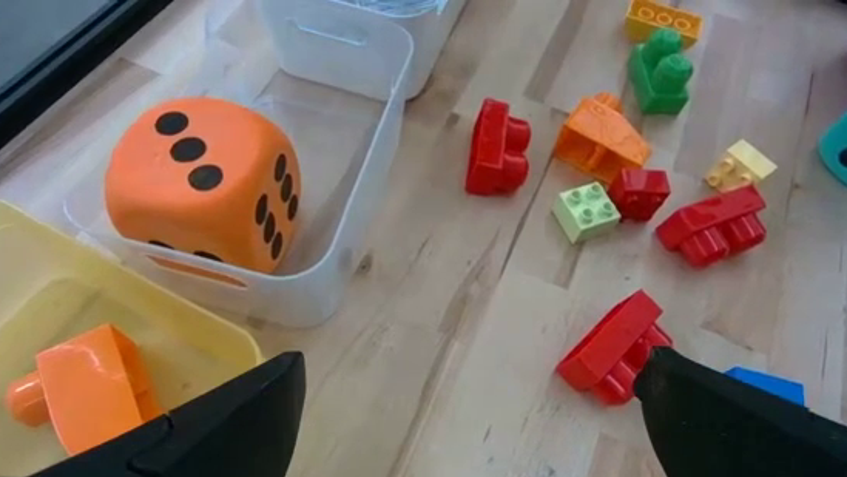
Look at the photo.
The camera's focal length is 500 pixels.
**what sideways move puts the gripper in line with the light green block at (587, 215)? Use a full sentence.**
The lateral shift required before the jaws line up with the light green block at (587, 215) is 3.8 inches to the right.

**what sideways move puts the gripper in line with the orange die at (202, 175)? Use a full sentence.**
The lateral shift required before the jaws line up with the orange die at (202, 175) is 4.8 inches to the left.

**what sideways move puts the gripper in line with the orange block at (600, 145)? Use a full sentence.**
The lateral shift required before the jaws line up with the orange block at (600, 145) is 4.4 inches to the right.

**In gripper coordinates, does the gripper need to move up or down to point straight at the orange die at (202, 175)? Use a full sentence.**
In the end effector's frame, pointing straight at the orange die at (202, 175) requires the gripper to move up.

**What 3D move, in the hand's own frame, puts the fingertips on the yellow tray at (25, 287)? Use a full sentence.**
The TCP reaches the yellow tray at (25, 287) after a tool-frame translation of 10.1 inches to the left, 2.0 inches down and 7.4 inches forward.

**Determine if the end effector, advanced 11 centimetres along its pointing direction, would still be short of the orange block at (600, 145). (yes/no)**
Yes.

